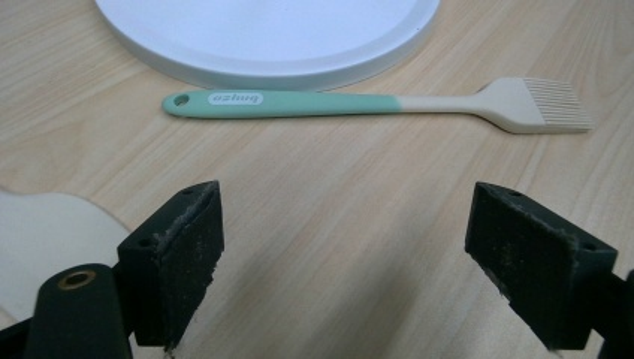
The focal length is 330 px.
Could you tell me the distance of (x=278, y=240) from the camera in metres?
0.126

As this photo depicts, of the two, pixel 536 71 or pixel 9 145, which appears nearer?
pixel 9 145

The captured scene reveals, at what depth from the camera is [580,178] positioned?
0.147 metres

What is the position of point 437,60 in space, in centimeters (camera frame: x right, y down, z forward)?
(6.7, -6.6, 17.9)

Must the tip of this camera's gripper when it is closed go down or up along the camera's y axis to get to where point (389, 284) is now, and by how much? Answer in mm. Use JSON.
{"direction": "down", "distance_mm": 32}

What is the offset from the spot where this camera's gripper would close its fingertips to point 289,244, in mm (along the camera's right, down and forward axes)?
(-20, 18, 12)

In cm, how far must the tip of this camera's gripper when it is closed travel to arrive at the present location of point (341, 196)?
2.3

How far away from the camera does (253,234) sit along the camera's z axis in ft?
0.414

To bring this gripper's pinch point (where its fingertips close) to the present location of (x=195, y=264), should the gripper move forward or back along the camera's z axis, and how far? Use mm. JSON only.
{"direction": "back", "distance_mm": 37}

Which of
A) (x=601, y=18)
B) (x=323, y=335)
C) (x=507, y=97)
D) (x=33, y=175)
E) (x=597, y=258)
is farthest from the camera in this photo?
(x=601, y=18)

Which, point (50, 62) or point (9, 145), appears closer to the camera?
point (9, 145)

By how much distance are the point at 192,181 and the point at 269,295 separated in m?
0.057

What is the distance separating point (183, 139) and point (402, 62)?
12.0 centimetres

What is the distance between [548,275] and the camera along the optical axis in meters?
0.067

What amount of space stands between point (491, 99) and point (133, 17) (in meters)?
0.185

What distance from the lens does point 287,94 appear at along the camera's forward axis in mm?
150

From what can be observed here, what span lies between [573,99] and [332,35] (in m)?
0.127

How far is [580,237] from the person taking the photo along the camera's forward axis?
6.4 cm

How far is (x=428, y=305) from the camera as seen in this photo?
117mm

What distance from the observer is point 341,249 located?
12.6 cm

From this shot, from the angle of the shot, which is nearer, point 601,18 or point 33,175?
point 33,175

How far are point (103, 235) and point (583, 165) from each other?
0.688ft

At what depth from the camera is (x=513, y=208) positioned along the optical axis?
0.252 feet

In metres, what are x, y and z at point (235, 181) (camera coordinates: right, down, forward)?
(-0.034, 0.001, 0.136)

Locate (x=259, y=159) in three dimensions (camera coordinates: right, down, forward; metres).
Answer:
(-0.025, -0.009, 0.142)

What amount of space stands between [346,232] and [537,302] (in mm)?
69

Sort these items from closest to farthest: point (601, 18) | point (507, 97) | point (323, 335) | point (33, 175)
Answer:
point (323, 335) → point (33, 175) → point (507, 97) → point (601, 18)
